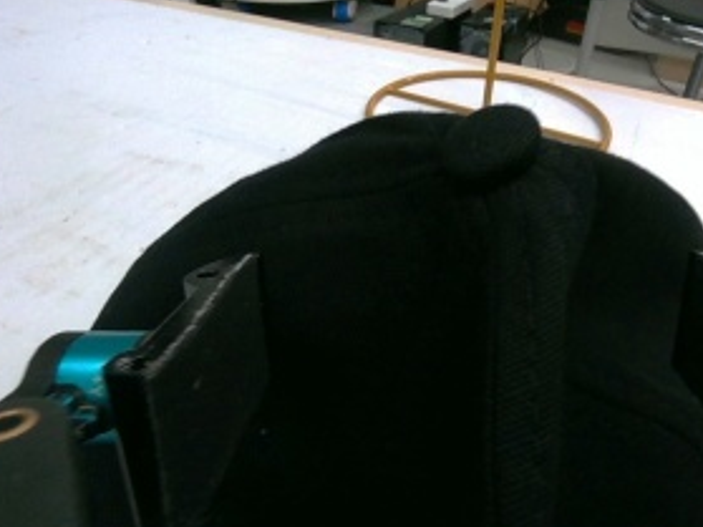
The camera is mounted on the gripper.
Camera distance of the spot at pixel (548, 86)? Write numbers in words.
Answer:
Three hundred ninety-six millimetres.
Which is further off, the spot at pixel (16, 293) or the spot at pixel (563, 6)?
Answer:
The spot at pixel (563, 6).
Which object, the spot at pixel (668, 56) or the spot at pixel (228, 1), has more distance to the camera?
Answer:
The spot at pixel (228, 1).
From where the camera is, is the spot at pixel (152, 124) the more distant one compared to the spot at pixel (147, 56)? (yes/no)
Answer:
No.
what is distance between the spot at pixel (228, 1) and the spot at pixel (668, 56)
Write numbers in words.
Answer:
Two thousand fifty-two millimetres.
